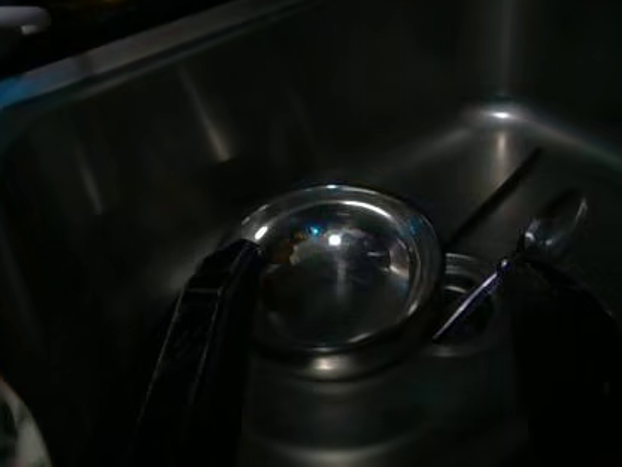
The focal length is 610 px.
1. Under 100 cm from the camera, the surface at (203, 194)? Return a boolean.
true
2. Depth of the surface at (206, 220) from the viewer? Report lengths in centimetres.
approximately 51.3 cm
3. Depth check: which is nearer the camera, the surface at (35, 425) or the surface at (273, 55)?
the surface at (35, 425)
4. Camera-to-surface at (17, 399) range? Report lengths in centimetres.
approximately 16.4 cm
5. Please tell me the depth of the surface at (609, 170) as seen from the camera. Report lengths in centimetres.
approximately 54.4 cm
